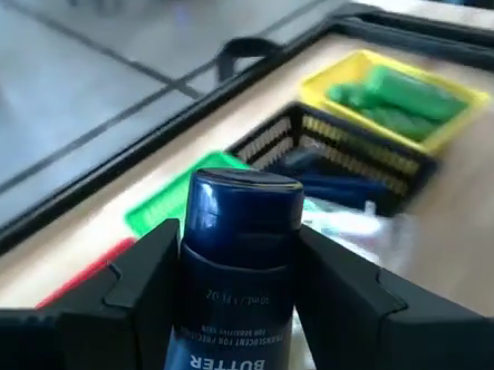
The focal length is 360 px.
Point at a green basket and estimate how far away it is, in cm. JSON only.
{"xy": [163, 206], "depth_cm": 32.1}
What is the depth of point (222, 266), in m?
0.083
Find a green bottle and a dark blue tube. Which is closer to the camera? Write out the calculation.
Green bottle: pixel (417, 97), depth ≈ 36.0 cm
Dark blue tube: pixel (244, 208), depth ≈ 8.2 cm
Compare the depths: 8.2 < 36.0
Closer: dark blue tube
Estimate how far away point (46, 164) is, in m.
1.930
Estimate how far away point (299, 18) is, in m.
2.811
